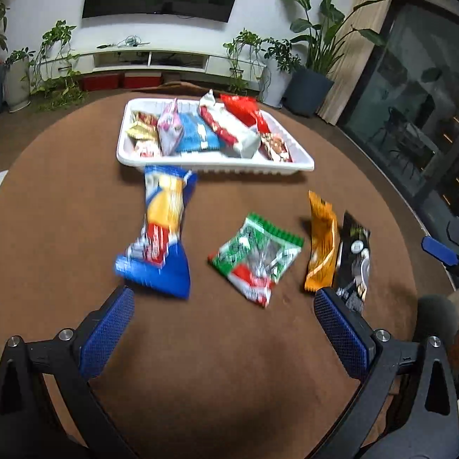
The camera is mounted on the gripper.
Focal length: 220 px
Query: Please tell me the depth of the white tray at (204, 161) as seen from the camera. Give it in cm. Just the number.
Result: 26.8
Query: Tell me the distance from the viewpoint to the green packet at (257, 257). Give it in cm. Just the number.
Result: 21.7
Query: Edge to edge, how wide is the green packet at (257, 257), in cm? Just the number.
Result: 6.5
